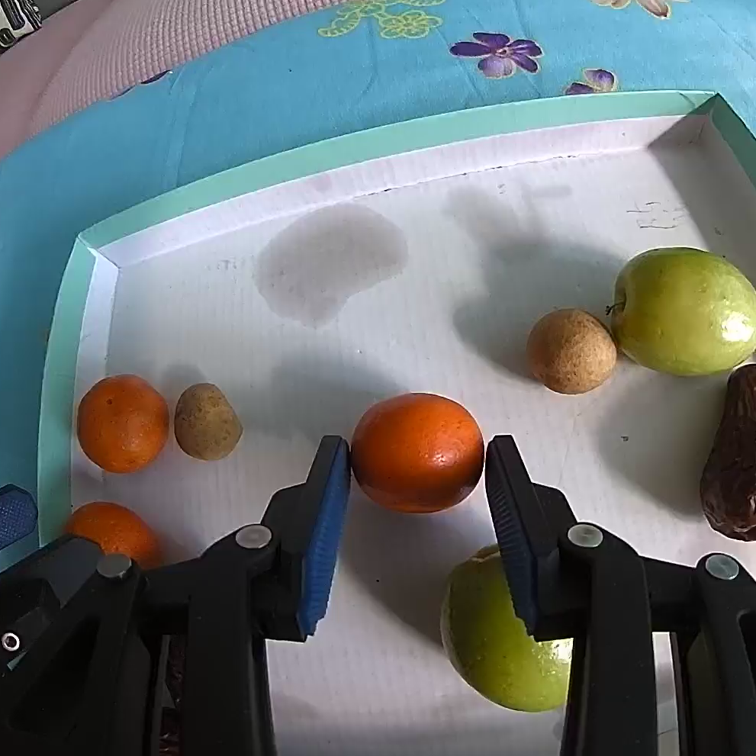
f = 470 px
1. Can you tell me if the shallow white tray located at 65,339 is right or left of the dark wrinkly date in this shot?
left
2. in the photo, does the green apple have to go down or up to get to the shallow white tray located at 65,339?
up
3. With respect to the camera, is the green apple moved farther or closer when it's brought to the shallow white tray located at 65,339?
farther
4. Where is the green apple relative to the shallow white tray located at 65,339 in the image, left or right?
right
5. Check this for me: is the small tan round fruit located at 571,352 narrower than 0.04 m?
Yes.
6. Would a person carrying the dark wrinkly date over to the small tan round fruit located at 571,352 have to move it toward the right or the left side of the photo?
left
7. For the dark wrinkly date to reach the shallow white tray located at 65,339, which vertical direction in the image does it need to move?
up
